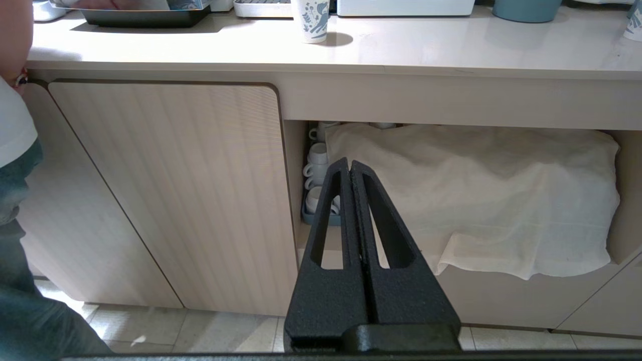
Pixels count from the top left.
Which one is deeper in the image, point (x=265, y=155) or point (x=187, y=317)?
Answer:
Point (x=187, y=317).
Which one is deeper in the image, point (x=384, y=50) or point (x=431, y=136)?
Answer:
Point (x=431, y=136).
Which one is deeper in the image, point (x=374, y=101) or point (x=46, y=236)?
Answer:
Point (x=46, y=236).
From point (x=598, y=202), how far is point (x=431, y=136)?
Answer:
426 millimeters.
